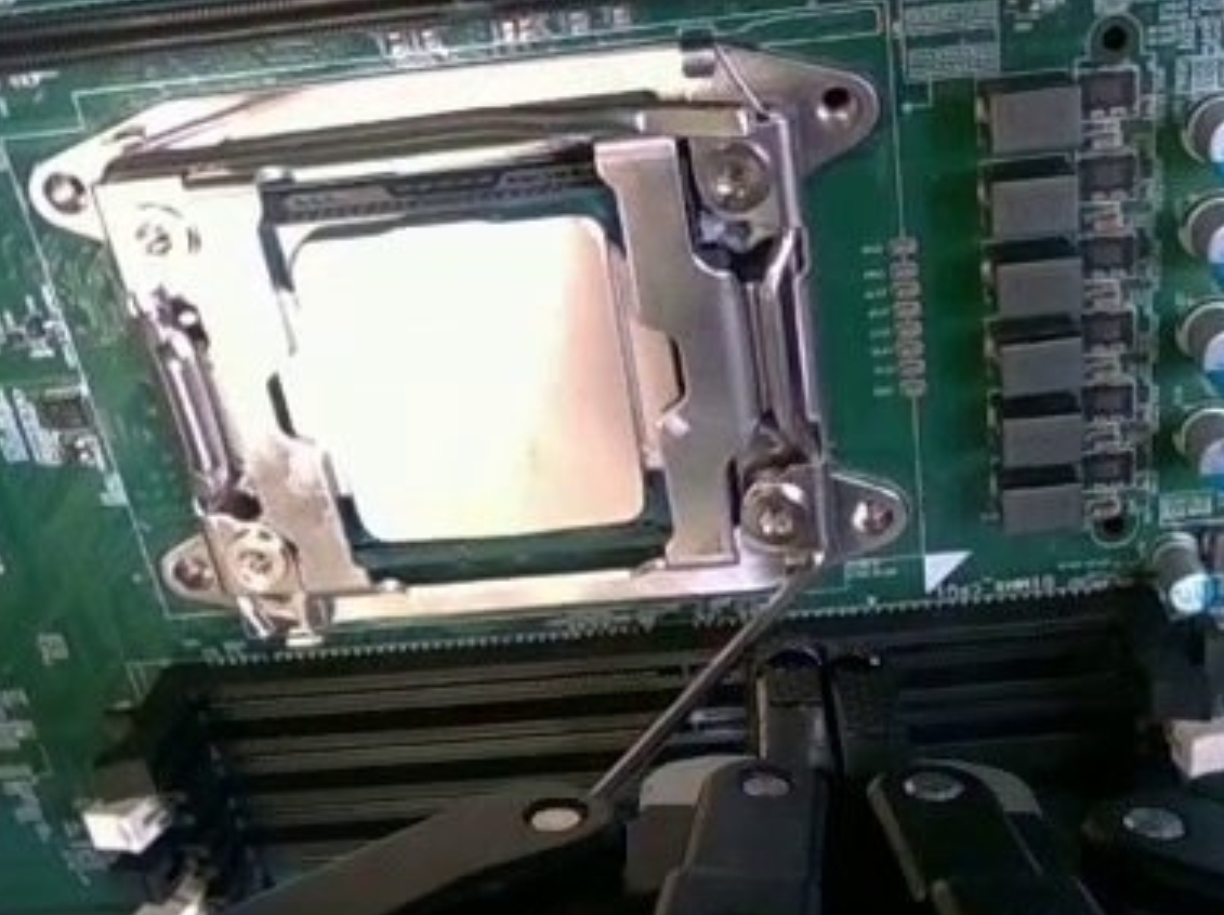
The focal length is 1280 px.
The arm sets a ruler down so it separates the cpu from the thin lever. Which side of the ruler is the thin lever on in the image, left or right?
right
Loading items starting from the right side of the image, is the cpu loaded before or after the thin lever?
after
Reading the photo as a north-up map, which of the metal socket bracket or the thin lever would you reach first when walking in from its southern edge?
the thin lever
